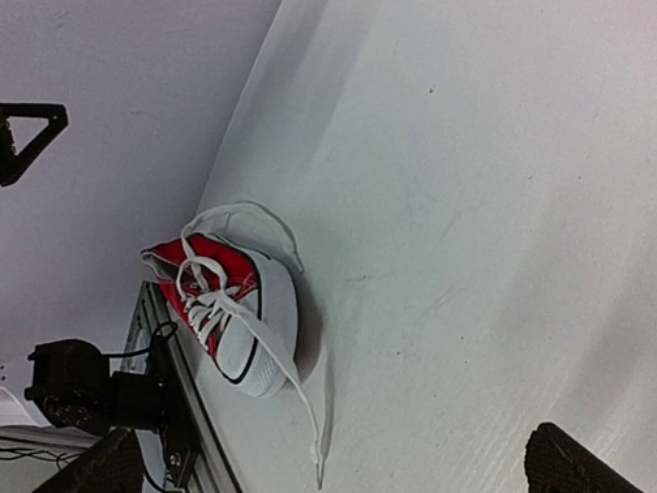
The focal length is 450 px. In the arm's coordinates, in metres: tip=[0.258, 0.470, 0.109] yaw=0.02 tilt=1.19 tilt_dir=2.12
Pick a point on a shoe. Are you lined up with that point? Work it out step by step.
Shoe: at (232, 292)
Where the gripper would land if lowered vertically: (546, 431)
Gap right in the image ≈ -0.203 m
Gap up in the image ≈ 0.106 m
Image right, in the arm's axes = (cos(yaw), sin(yaw)) = (cos(0.02), sin(0.02)) = (1.000, 0.020)
Image up, in the arm's axes = (-sin(yaw), cos(yaw)) = (-0.020, 1.000)
Move = gap right × image right + gap up × image up = -0.203 × (1.000, 0.020) + 0.106 × (-0.020, 1.000) = (-0.205, 0.102) m
Goal = tip + move = (0.258, 0.470) + (-0.205, 0.102) = (0.053, 0.572) m
Length of the move = √((-0.205)² + 0.102²) = 0.229 m
Lined up (within 0.02 m)? 0.229 ≥ 0.02, so no
